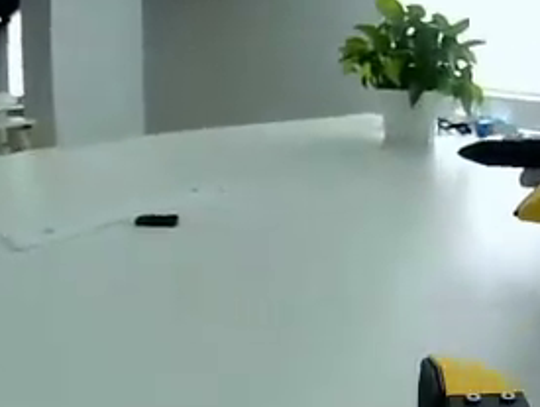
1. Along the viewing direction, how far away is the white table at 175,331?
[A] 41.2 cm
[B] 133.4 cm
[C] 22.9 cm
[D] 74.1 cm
[C]
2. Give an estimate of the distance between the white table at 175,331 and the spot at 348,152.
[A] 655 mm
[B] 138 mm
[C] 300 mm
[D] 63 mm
[A]
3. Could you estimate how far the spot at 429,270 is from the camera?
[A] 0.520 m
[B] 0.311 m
[B]
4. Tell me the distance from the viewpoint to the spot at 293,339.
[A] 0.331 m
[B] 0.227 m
[B]
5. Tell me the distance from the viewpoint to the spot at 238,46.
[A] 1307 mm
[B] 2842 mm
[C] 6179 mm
[B]
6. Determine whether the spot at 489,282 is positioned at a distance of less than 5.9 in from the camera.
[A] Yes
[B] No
[B]
